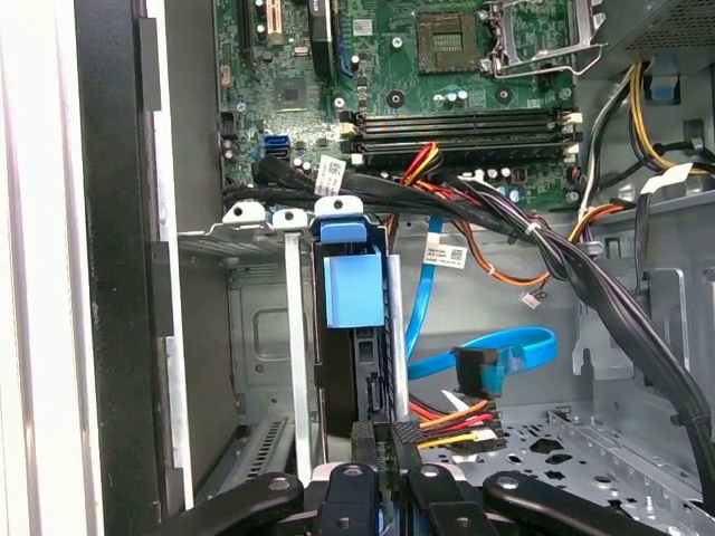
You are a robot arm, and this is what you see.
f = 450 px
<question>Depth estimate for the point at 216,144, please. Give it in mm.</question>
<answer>284mm</answer>
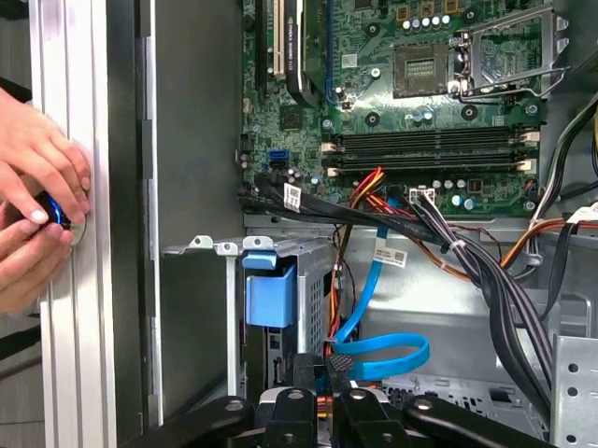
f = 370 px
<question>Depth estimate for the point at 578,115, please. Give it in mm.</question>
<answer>259mm</answer>
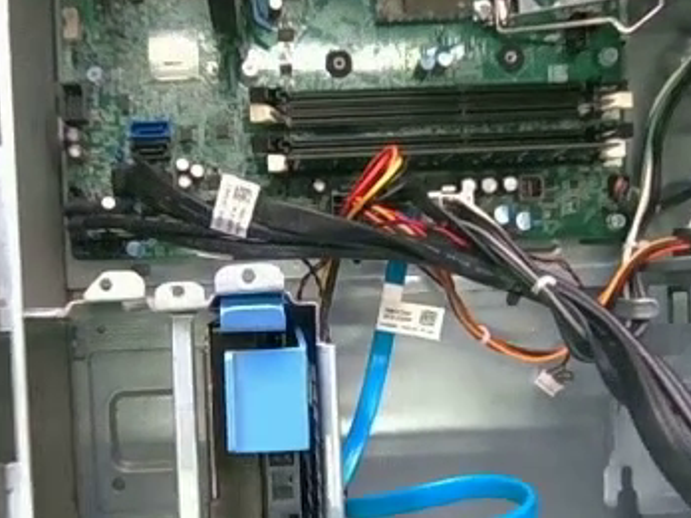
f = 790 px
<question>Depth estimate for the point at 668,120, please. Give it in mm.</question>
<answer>360mm</answer>
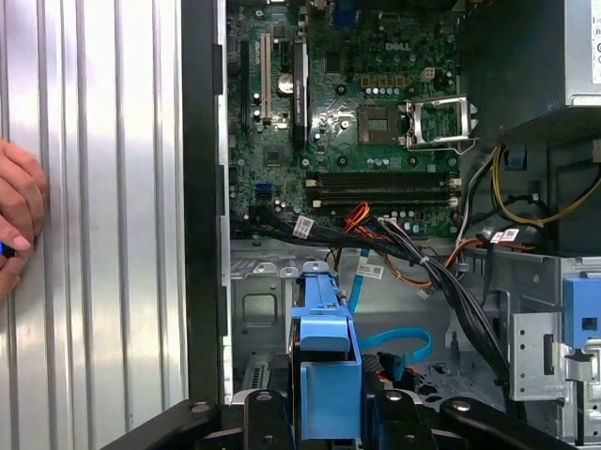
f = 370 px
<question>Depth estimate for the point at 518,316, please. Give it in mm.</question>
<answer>252mm</answer>
